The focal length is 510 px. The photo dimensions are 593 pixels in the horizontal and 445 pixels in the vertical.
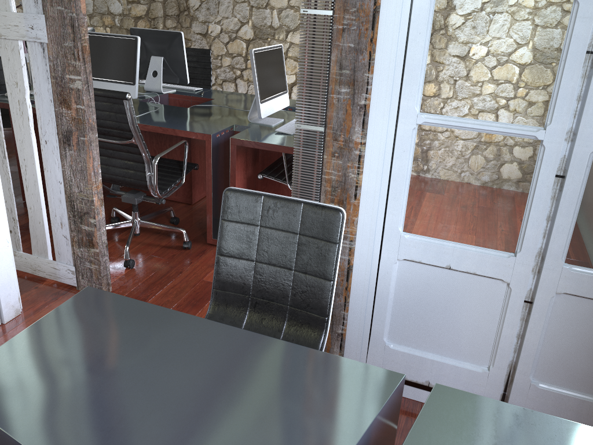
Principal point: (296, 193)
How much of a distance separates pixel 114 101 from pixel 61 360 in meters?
1.72

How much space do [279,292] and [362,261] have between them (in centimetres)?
43

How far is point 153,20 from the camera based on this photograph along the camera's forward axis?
529 centimetres

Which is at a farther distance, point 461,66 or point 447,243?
point 447,243

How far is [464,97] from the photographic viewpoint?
168 cm

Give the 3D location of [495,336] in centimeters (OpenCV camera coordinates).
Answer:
(75, 54, 192)

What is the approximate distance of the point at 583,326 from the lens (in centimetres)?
179

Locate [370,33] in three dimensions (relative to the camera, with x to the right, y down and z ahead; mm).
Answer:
(244, -529, 1698)

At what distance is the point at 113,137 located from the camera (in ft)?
9.32

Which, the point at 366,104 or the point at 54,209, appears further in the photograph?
the point at 54,209

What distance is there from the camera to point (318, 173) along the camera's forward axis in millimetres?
1934

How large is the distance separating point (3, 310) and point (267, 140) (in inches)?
62.7

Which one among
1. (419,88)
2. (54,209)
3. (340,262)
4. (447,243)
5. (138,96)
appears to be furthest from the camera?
(138,96)

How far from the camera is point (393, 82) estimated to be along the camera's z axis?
1732 millimetres

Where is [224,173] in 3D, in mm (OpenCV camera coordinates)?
(-463, -130, 3291)

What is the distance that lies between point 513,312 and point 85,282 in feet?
6.82

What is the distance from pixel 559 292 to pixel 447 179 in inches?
21.4

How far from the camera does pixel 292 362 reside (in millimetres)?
1315

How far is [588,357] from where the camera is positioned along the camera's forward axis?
182 centimetres

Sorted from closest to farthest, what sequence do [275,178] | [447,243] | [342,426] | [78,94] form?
[342,426], [447,243], [78,94], [275,178]

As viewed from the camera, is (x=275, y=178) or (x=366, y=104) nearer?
(x=366, y=104)

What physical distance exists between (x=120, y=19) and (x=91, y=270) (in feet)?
12.0

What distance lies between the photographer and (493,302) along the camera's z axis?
188 centimetres
